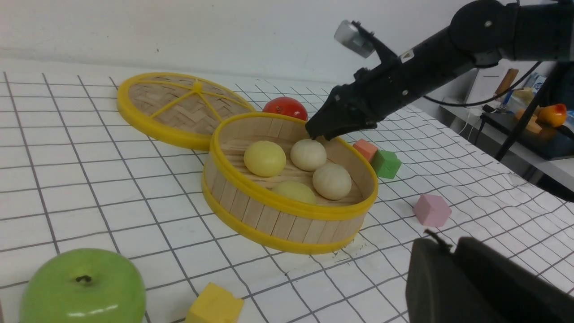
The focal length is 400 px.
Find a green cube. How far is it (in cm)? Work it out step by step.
Pixel: (385, 163)
Endpoints: (372, 158), (397, 170)
Span in pixels = √((397 − 372)² + (170 − 158)²) = 28 px
Real span ≈ 4.5 cm
Distance from the camera = focal length × real span / span in pixels = 400 × 4.5 / 28 = 64.3 cm
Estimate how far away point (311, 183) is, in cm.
53.5
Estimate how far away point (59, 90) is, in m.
0.567
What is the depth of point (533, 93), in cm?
153.1
